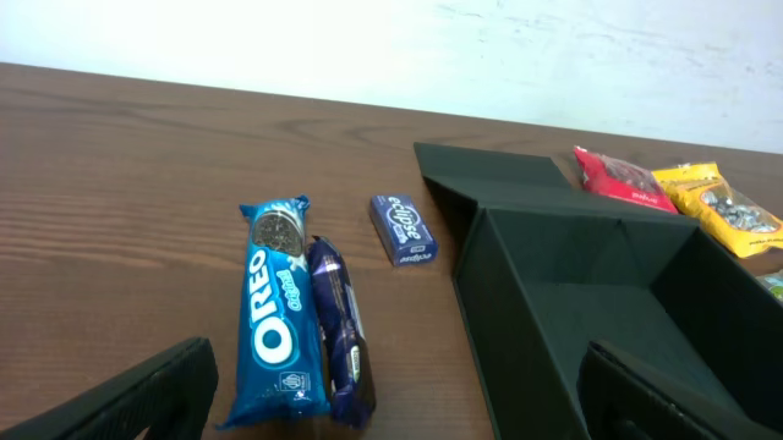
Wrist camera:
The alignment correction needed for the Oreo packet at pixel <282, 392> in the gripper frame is 6 cm left and 10 cm down.
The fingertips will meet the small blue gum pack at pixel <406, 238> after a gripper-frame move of 1 cm right, 9 cm down and 23 cm forward.
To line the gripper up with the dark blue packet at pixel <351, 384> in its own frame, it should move 2 cm left and 11 cm down.
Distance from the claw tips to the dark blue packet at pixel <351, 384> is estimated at 14 cm.
